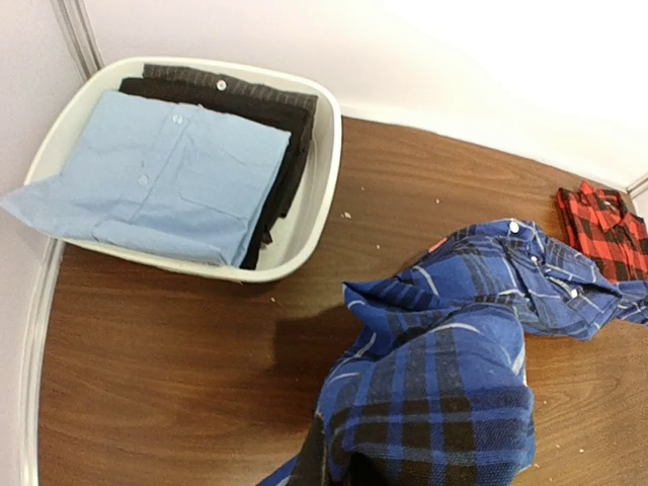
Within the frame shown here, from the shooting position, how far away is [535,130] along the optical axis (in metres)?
0.53

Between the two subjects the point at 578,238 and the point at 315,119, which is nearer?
the point at 315,119

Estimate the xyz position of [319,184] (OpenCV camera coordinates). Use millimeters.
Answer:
(-15, -77, 378)

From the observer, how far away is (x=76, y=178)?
32.5cm

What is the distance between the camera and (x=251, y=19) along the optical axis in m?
0.36

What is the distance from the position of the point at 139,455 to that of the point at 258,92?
1.460ft

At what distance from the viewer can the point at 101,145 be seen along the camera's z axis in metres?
0.34

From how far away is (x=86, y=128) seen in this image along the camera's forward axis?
344 millimetres

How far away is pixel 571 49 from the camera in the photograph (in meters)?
0.36

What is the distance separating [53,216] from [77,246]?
93 millimetres

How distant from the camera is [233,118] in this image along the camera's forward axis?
1.243ft

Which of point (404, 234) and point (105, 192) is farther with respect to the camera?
point (404, 234)

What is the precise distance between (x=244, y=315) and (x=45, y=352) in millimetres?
254

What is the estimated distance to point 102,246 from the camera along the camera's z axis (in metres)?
0.27

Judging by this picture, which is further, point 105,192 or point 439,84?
point 439,84

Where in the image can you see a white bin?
[326,172]

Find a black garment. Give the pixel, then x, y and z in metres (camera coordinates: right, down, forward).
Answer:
(273,112), at (-0.072, -0.173, 0.393)

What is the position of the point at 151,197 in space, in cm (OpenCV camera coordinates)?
(-19.6, -6.0, 33.1)

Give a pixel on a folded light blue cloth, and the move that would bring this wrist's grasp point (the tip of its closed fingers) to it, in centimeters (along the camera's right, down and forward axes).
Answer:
(172, 172), offset (-18.0, -14.3, 25.2)

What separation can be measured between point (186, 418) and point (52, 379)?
0.17m
